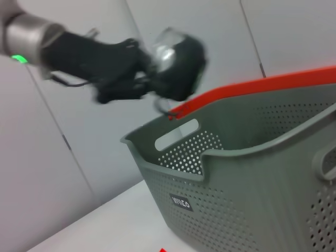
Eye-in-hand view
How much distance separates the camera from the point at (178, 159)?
63.5 centimetres

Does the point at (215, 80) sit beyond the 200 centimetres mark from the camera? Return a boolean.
False

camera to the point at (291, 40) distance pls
49.6 centimetres

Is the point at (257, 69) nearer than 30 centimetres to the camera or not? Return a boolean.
False

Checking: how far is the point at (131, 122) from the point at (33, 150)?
26.1 centimetres

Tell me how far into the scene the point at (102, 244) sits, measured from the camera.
63.3 centimetres

